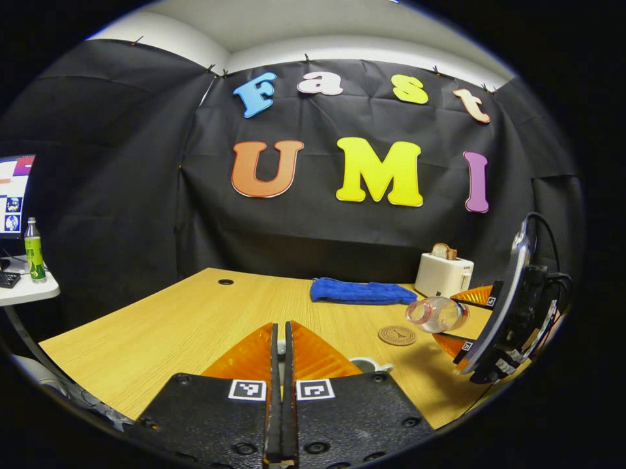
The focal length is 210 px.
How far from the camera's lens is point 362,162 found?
0.744 meters

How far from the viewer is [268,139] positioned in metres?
0.810

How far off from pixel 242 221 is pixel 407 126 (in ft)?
2.752

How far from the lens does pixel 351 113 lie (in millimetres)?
755

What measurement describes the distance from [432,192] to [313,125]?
22.61 inches

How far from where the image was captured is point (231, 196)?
0.788 m

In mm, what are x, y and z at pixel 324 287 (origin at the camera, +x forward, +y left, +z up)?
(624, -38, -185)

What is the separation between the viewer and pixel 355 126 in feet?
2.467

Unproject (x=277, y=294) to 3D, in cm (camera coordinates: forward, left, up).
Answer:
(57.3, 9.9, -19.8)

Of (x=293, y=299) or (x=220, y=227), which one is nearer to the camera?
(x=293, y=299)

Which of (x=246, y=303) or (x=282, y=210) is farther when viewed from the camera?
(x=282, y=210)

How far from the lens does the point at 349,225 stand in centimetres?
74.3

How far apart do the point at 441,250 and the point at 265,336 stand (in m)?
0.678

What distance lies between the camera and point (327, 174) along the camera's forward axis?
764 millimetres

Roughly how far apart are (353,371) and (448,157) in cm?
92.3

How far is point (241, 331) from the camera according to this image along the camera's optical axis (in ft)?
1.128

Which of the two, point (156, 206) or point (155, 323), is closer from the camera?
point (155, 323)
